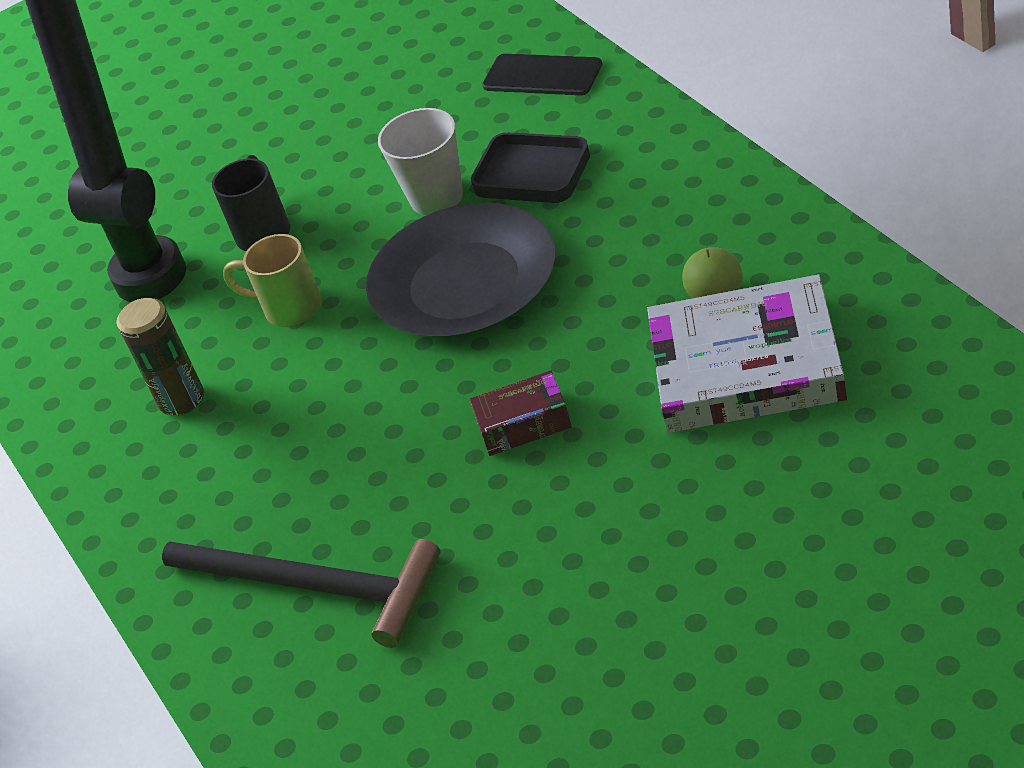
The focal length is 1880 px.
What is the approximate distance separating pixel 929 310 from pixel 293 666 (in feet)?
2.394

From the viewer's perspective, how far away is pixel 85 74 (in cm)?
202.5

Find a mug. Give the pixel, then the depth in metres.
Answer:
[249,201], 2.164 metres

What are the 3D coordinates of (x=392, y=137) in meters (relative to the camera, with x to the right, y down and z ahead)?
(-0.138, -0.285, 2.180)

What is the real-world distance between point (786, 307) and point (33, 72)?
3.998 ft

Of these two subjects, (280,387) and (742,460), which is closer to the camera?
(742,460)

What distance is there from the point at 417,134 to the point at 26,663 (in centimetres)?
124.3

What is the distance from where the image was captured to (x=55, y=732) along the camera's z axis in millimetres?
2852

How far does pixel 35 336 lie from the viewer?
2197 mm

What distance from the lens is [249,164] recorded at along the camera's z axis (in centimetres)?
220.5

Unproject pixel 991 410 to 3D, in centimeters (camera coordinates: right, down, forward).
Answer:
(45.9, 2.5, 180.4)

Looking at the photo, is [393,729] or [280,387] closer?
[393,729]

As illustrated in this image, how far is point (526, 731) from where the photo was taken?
5.454 feet

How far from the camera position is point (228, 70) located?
8.197 feet

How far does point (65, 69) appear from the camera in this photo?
6.605 feet

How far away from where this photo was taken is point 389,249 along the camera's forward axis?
2134mm

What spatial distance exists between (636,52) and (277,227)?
5.532 ft

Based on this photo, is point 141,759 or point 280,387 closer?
point 280,387
